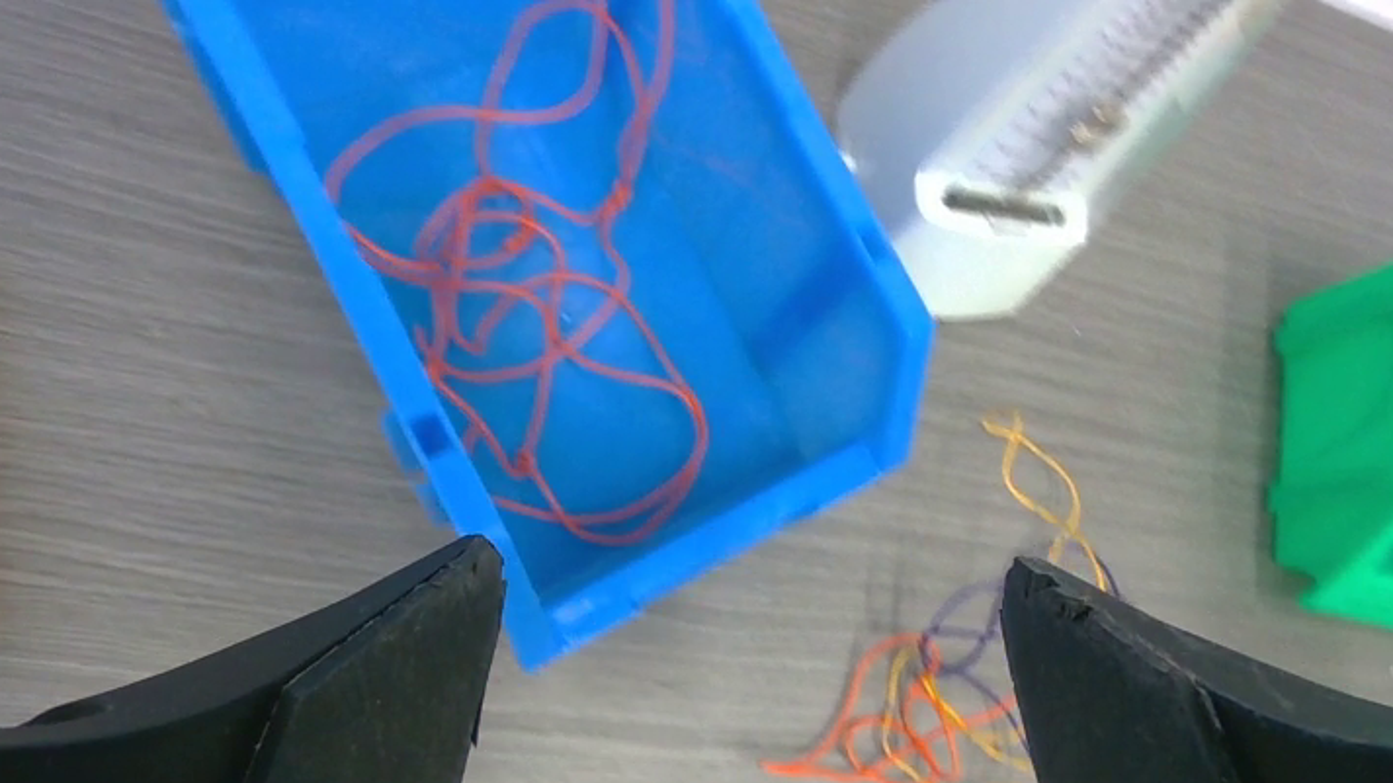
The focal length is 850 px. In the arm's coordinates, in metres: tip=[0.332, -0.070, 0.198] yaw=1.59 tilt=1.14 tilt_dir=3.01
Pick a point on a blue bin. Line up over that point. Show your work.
Blue bin: pixel (880, 293)
Going straight down, the gripper lands at: (631, 621)
Offset right in the picture ~ 0.063 m
Offset up in the picture ~ 0.097 m
Picture right, in the arm's axes = (cos(yaw), sin(yaw)) = (cos(1.59), sin(1.59)) = (-0.019, 1.000)
Picture up, in the arm's axes = (-sin(yaw), cos(yaw)) = (-1.000, -0.019)
Move = offset right * picture right + offset up * picture up = 0.063 * (-0.019, 1.000) + 0.097 * (-1.000, -0.019) = (-0.098, 0.061) m
Target = tip + move = (0.332, -0.070) + (-0.098, 0.061) = (0.234, -0.009) m
Distance to move = sqrt((-0.098)**2 + 0.061**2) = 0.115 m
Lined up to begin with (within 0.02 m)? 0.115 >= 0.02, so no
